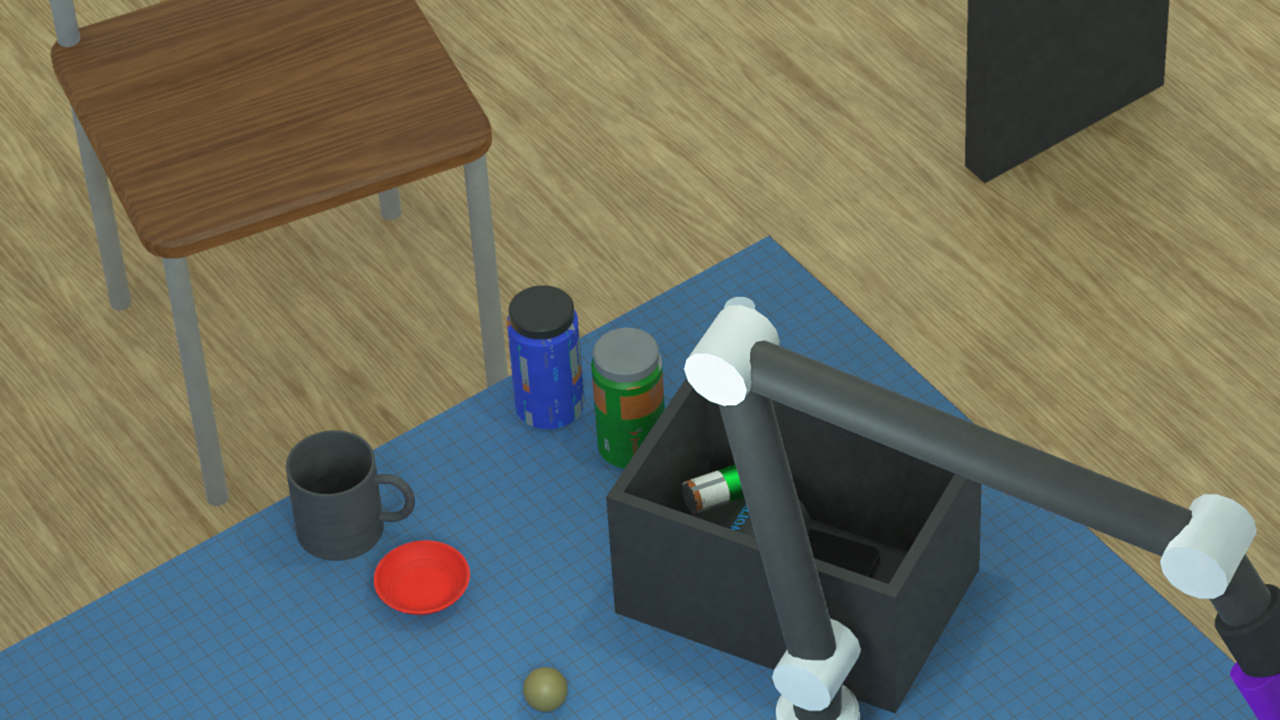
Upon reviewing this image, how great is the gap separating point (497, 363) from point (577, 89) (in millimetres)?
604

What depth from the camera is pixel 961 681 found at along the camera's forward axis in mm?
3851

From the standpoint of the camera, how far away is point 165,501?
5014 millimetres

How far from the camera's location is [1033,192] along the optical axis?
5325mm

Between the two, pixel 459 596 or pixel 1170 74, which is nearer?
pixel 459 596

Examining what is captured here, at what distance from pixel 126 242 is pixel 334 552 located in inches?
57.02

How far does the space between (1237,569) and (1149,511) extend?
0.087 m

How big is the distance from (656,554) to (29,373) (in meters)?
1.576

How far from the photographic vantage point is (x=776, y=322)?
13.760ft

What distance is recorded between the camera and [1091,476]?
3.385 metres

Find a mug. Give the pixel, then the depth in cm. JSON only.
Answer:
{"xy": [339, 495], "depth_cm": 392.5}

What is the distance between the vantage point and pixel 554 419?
4.086m

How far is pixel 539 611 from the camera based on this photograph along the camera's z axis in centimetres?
393.6

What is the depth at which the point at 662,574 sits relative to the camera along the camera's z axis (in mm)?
3850

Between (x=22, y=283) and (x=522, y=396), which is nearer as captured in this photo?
(x=522, y=396)

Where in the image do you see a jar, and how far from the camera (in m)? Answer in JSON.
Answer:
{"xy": [545, 357], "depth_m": 4.020}

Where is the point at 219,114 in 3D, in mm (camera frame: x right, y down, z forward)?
(-504, -294, 4821)

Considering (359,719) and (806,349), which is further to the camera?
(806,349)

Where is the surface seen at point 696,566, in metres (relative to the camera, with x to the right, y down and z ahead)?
(0.054, 0.196, 3.816)
